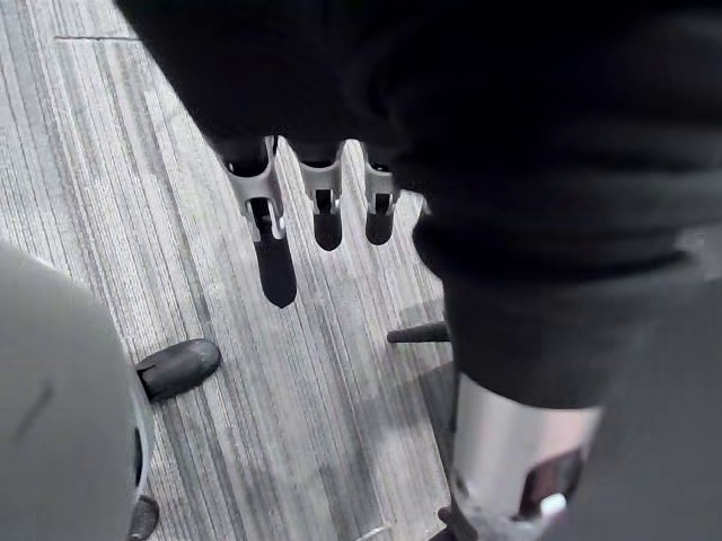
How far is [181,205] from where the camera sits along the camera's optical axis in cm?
56.4

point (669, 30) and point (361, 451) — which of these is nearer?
point (669, 30)

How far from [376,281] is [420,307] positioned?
11.8 centimetres

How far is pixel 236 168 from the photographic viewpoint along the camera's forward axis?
11.6 cm

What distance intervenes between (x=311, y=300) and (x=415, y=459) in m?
0.395

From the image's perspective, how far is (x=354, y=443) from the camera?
652 millimetres

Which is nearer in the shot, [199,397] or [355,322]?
[199,397]

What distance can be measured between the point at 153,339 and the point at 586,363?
602mm

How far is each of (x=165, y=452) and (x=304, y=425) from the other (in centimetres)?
21.6

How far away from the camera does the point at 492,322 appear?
0.212ft

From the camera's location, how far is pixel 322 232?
18.8 centimetres

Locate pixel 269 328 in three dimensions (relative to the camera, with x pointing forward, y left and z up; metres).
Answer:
(0.600, 0.178, -0.082)

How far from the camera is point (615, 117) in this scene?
4.1 centimetres

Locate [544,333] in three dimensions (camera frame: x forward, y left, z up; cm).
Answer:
(6.0, -3.1, -0.9)

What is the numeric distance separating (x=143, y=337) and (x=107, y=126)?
33.5cm

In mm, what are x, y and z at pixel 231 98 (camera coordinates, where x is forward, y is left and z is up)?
(76, 31, 41)

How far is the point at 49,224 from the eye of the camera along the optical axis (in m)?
0.495

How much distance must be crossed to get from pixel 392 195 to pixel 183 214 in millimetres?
519

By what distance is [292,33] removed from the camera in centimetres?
6.0

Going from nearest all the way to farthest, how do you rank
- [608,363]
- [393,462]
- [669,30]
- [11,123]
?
1. [669,30]
2. [608,363]
3. [11,123]
4. [393,462]

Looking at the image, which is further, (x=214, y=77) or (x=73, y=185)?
(x=73, y=185)

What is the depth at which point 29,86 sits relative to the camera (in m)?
0.497

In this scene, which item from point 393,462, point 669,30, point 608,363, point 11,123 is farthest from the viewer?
point 393,462
